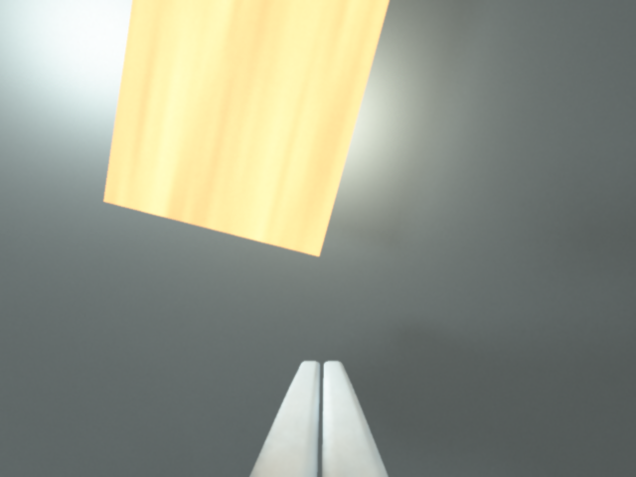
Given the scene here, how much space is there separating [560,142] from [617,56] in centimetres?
3.1

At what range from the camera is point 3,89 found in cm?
14.8

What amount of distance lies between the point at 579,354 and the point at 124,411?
0.587ft

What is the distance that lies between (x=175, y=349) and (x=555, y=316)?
14.4cm

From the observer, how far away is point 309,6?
94mm

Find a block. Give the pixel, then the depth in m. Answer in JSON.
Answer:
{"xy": [241, 112], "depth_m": 0.100}

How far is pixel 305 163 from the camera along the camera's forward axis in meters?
0.10

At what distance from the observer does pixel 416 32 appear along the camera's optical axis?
14.2cm

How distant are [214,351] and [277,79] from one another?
0.11 meters

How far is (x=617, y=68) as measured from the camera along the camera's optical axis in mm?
143

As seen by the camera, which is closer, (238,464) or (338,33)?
(338,33)

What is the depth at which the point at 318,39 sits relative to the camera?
96 millimetres

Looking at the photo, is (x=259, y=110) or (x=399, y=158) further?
(x=399, y=158)

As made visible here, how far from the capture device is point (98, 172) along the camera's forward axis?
155mm

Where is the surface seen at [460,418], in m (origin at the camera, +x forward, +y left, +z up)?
(0.177, -0.057, -0.072)

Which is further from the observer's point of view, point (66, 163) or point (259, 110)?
point (66, 163)

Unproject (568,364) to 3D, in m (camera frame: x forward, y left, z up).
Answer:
(0.170, -0.096, -0.048)

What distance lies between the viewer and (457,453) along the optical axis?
7.11 inches
